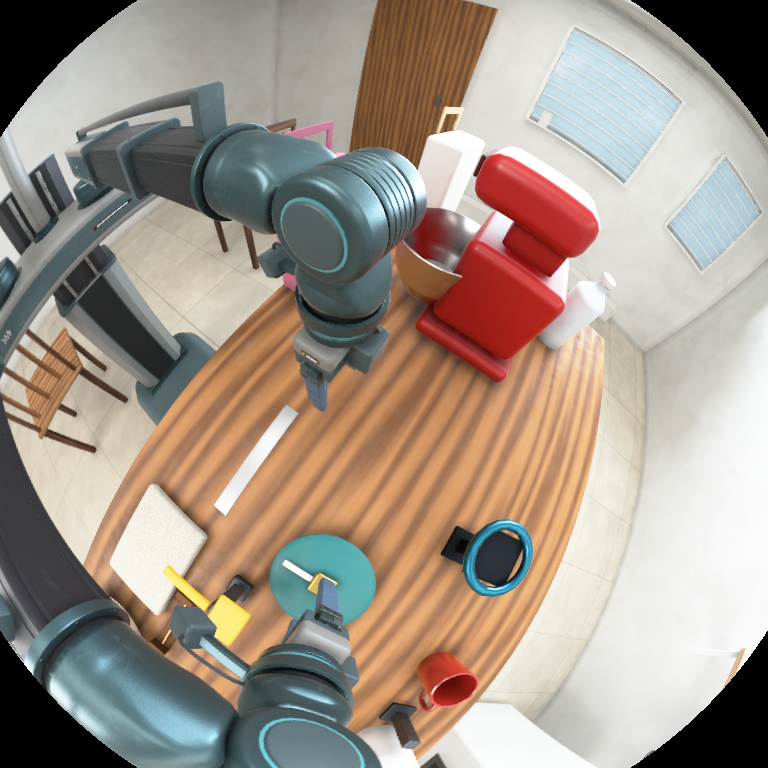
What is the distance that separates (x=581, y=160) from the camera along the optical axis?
1318 mm

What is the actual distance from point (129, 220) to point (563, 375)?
3.651 metres

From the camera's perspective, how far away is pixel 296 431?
443mm

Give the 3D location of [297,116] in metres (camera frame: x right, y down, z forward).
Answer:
(-1.059, -3.276, 2.105)

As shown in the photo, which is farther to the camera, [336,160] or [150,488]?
[150,488]

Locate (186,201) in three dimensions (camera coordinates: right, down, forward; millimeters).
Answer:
(-156, -144, 143)

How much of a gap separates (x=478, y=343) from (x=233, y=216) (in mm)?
495

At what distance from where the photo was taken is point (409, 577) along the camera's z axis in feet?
1.245

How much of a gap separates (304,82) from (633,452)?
16.714 ft

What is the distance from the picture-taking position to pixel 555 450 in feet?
1.703

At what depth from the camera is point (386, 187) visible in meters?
0.102

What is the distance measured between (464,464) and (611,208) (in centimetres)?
270.1

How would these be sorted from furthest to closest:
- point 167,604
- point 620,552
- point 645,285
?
1. point 645,285
2. point 620,552
3. point 167,604

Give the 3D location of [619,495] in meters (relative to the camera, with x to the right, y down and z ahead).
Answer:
(1.878, 0.889, 1.495)

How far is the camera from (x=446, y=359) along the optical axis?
552 millimetres

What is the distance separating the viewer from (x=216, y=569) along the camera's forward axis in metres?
0.323

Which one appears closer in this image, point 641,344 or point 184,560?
point 184,560

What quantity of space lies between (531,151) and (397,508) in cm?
277.2

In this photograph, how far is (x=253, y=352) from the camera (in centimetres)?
48.2

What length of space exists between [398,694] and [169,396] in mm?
1345

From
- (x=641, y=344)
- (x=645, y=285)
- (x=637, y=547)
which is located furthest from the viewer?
(x=641, y=344)

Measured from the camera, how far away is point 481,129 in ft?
5.193

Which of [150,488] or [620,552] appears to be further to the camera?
[620,552]
